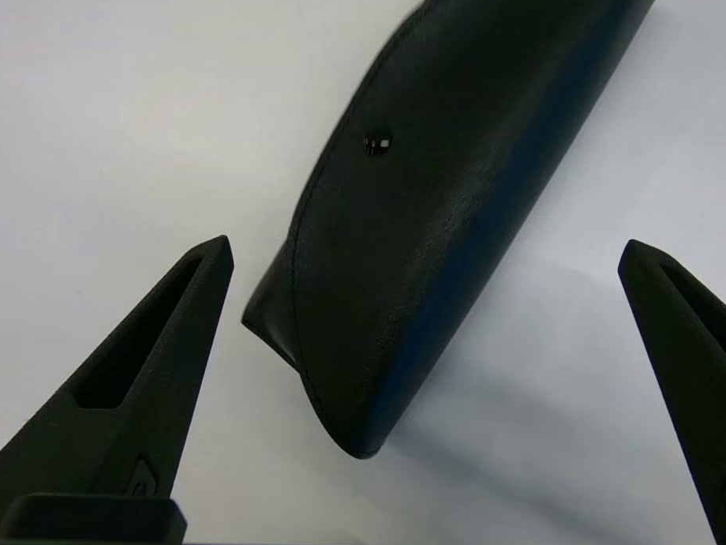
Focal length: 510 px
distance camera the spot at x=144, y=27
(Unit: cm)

About 27.1 cm.

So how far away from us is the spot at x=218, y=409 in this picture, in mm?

About 228 mm.

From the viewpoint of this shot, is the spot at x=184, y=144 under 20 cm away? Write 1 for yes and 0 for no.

0

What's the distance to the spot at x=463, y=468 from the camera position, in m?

About 0.196 m.

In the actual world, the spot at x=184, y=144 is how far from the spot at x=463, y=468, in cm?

About 19.8 cm.

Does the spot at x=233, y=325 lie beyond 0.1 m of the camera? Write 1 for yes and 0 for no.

1

